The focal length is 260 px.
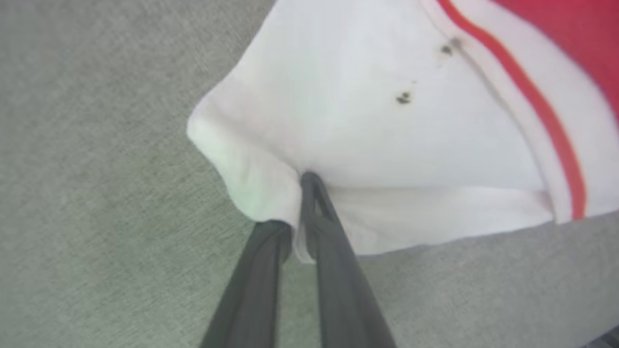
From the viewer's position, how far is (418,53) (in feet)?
0.305

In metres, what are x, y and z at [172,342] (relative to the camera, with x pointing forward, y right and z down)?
(0.127, -0.066, 0.081)

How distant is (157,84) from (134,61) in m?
0.013

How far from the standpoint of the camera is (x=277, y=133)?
4.01 inches

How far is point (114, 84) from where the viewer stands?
103 millimetres

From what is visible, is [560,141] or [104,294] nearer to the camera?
[560,141]

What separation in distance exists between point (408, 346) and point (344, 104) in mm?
117

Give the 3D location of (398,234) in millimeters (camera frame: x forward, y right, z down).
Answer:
(109, 37, 25)

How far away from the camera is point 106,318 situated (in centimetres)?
12.6

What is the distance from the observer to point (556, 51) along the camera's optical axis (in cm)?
9.2

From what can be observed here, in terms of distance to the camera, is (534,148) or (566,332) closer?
(534,148)

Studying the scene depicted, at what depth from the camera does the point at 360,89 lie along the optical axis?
96mm

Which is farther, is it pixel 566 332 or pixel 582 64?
pixel 566 332

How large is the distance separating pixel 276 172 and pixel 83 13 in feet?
0.333

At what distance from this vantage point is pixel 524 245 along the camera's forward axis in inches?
4.38

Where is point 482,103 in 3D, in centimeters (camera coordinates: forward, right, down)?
(9.5, 6.4, -2.6)

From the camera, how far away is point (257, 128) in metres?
0.101

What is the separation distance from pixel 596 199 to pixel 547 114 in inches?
1.75

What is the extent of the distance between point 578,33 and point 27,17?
0.723ft

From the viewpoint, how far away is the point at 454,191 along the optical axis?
104 mm

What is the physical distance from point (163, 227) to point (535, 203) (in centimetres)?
15.5
